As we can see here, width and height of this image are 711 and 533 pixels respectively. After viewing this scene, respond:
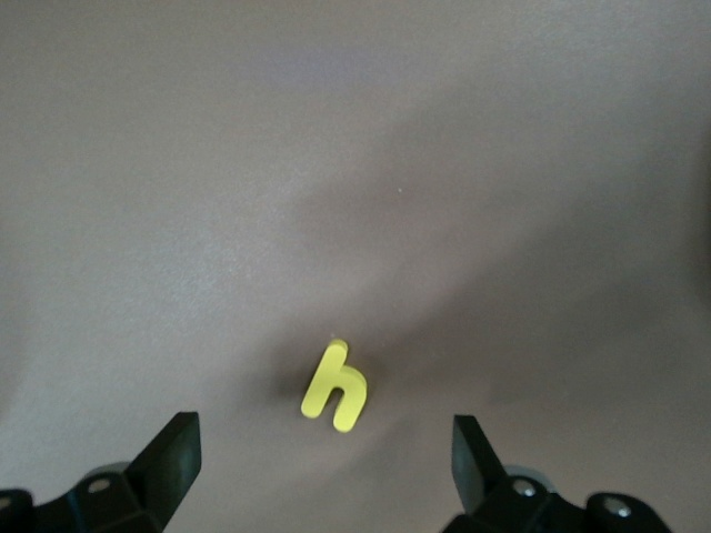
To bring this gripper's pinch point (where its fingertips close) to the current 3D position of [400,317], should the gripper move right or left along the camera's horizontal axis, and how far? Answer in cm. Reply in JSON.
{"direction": "right", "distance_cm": 2.8}

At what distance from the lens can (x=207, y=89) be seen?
171 mm

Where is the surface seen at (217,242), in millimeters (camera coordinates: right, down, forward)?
(-59, -11, 178)

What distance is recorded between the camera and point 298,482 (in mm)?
190

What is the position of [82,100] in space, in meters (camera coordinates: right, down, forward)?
(-0.113, -0.069, 0.174)

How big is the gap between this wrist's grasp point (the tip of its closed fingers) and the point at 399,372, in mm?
36

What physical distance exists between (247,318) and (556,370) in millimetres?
130

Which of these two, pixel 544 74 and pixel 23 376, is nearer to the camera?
pixel 544 74

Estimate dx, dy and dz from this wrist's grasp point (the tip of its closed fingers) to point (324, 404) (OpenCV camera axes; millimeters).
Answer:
(-4, -1, 21)

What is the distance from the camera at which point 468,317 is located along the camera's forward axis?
6.91 inches

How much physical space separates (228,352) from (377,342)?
0.06m

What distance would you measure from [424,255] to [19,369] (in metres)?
0.19

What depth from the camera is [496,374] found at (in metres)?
0.18

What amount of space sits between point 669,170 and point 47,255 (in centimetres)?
25.7

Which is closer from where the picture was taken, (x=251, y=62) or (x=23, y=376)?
(x=251, y=62)

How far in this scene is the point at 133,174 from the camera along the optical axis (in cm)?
17.7

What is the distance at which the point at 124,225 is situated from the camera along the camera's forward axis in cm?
18.0

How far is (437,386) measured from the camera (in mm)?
180

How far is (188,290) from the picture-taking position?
18.2cm

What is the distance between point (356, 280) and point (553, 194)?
8.5cm

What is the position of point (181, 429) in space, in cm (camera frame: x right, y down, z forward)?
(-5.6, 5.1, 13.5)

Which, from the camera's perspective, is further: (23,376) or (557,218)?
(23,376)

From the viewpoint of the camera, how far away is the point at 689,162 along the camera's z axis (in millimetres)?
163

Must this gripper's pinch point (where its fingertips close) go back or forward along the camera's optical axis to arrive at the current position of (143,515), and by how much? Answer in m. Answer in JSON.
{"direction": "back", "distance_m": 0.074}

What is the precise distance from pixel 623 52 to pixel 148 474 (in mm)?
211
